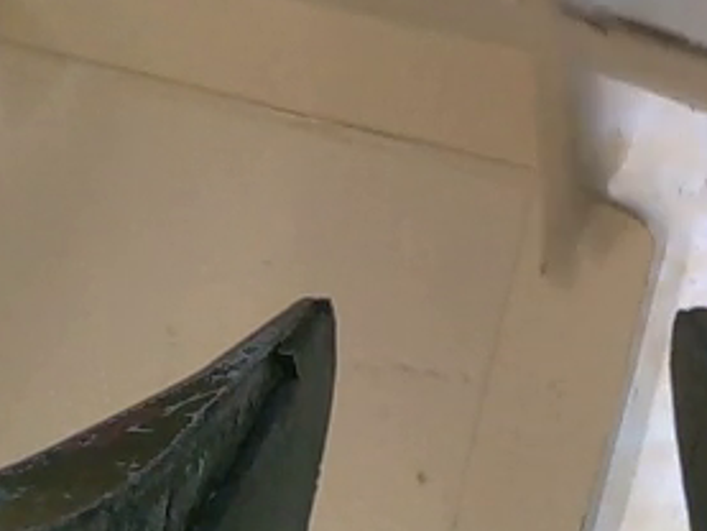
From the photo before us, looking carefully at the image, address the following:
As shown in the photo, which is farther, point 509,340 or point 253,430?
point 509,340

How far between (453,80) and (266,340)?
0.940ft

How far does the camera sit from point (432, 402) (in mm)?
436

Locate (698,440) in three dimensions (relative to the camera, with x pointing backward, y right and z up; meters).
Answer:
(-0.129, 0.045, -0.023)

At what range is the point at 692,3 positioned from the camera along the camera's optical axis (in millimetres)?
377

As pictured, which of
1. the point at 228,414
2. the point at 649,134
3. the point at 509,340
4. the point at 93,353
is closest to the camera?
the point at 228,414

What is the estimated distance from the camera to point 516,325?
0.419 meters

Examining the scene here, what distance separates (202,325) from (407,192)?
113mm

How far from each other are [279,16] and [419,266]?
11.8cm

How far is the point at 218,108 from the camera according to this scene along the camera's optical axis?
0.451m

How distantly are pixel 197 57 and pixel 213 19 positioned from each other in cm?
2.3

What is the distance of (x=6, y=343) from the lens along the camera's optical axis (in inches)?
19.76

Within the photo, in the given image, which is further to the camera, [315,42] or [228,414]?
[315,42]

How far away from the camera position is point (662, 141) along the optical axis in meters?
0.389

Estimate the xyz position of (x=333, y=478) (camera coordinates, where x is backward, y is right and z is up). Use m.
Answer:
(-0.456, -0.007, -0.093)

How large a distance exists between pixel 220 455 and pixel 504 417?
1.123 feet

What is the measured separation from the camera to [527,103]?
0.390m

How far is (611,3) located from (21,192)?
0.927 feet

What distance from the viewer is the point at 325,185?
0.439 metres

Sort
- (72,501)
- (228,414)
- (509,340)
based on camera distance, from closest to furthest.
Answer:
(72,501)
(228,414)
(509,340)

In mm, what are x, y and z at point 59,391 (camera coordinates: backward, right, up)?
(-495, -133, -57)

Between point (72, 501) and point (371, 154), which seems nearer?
point (72, 501)

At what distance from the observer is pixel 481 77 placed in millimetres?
390
